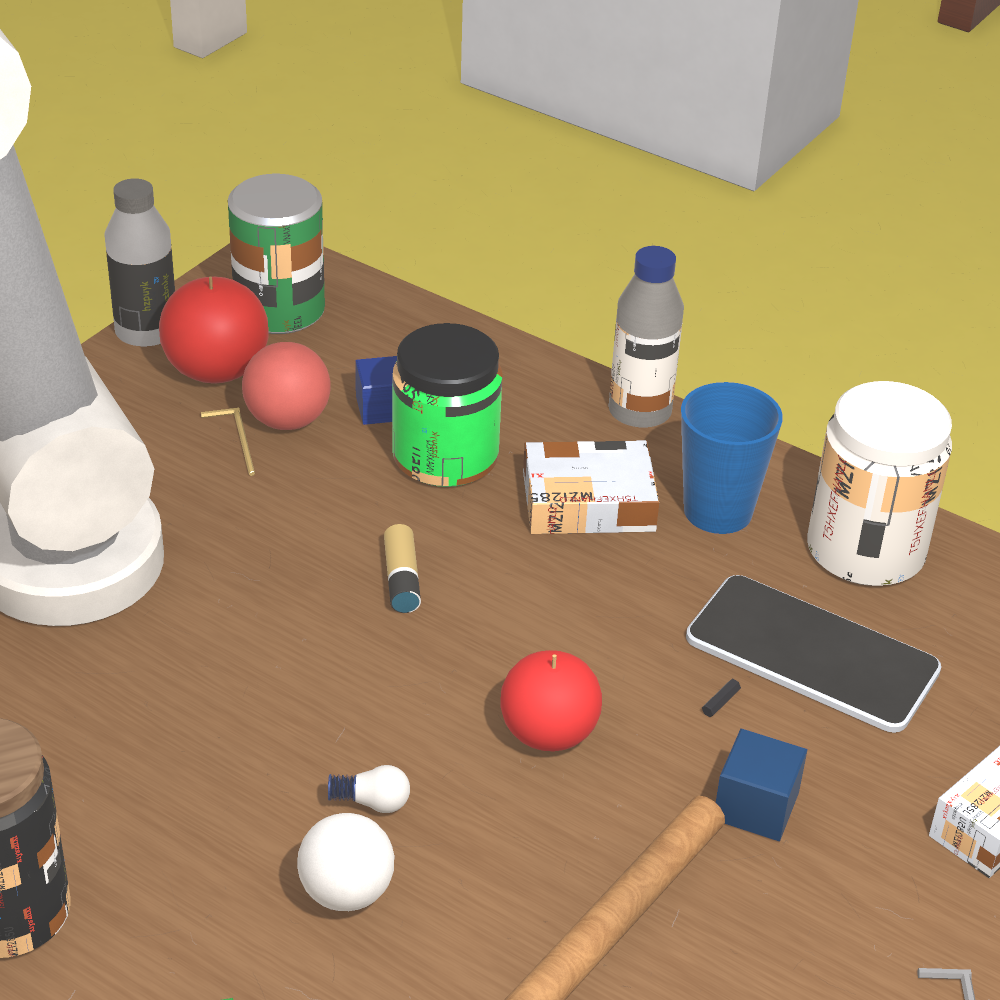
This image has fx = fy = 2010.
3D dist the hex key near (240, 431) to the block near (375, 389) - 0.1 metres
distance from the surface at (878, 430) to the bottle near (647, 341) - 0.2 metres
the block near (375, 389) camera depth - 1.5 metres
estimated depth of the hex key near (240, 431) - 1.5 metres
farther-by the surface at (905, 11) vs the surface at (878, 430) - 2.4 metres
the surface at (658, 385) camera depth - 1.5 metres
